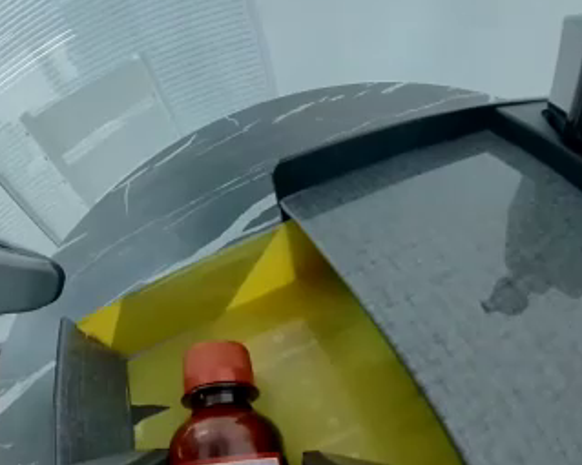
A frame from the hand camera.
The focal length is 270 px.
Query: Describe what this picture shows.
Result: A dark bottle with a red cap is near a yellow-lined compartment next to a dark grey textured panel, all on a dark, marble-patterned round-edged table.
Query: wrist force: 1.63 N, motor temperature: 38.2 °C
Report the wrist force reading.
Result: The wrist force is 1.63 N.
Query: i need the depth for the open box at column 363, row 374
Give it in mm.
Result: 116
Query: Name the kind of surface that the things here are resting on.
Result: They are on a dark table with white, marble-like veins.
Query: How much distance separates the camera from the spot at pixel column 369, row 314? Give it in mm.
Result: 82
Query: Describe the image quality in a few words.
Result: Slightly blurry and soft
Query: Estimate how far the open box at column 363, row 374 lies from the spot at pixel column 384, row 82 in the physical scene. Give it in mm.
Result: 480
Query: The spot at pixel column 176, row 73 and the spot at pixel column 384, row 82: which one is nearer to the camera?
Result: spot at pixel column 384, row 82
